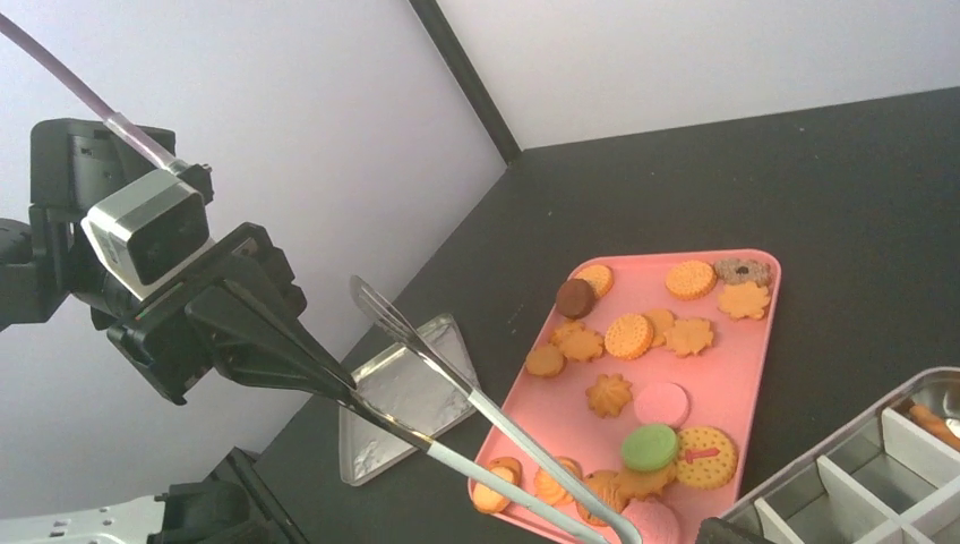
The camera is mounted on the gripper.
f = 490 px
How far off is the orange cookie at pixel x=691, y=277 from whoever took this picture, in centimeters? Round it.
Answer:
48cm or so.
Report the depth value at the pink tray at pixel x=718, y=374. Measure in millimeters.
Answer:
I'd estimate 400mm.
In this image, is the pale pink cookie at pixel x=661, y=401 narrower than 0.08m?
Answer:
yes
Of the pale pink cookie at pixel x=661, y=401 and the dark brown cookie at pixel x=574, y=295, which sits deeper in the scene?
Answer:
I'd go with the dark brown cookie.
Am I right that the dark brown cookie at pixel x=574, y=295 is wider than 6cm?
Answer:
no
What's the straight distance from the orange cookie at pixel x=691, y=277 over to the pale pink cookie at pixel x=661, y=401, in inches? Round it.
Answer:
Around 5in.
